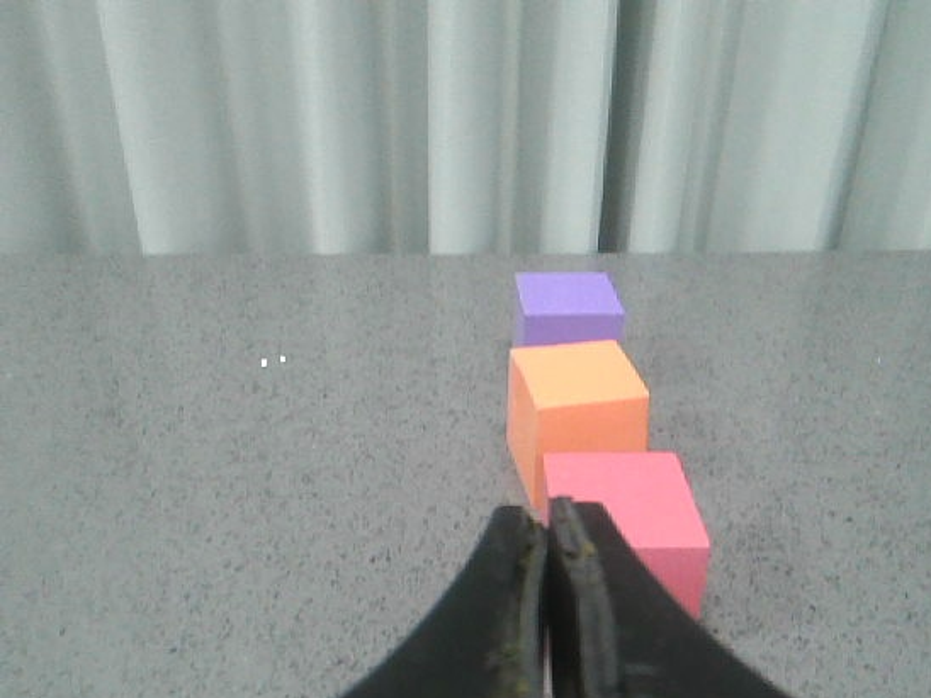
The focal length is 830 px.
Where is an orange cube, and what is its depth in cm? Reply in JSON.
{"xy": [580, 398], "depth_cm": 40.4}
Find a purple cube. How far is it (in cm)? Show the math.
Position in the image: (564, 306)
Edges: (517, 309), (622, 309)
Size in pixels = 622 - 517 = 105 px
True size: about 6.3 cm
Depth = focal length * true size / size in pixels = 830 * 6.3 / 105 = 49.8 cm
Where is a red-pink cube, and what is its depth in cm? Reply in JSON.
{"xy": [643, 491], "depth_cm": 34.3}
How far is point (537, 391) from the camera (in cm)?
40.7
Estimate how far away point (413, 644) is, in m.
0.08
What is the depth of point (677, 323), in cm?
61.7
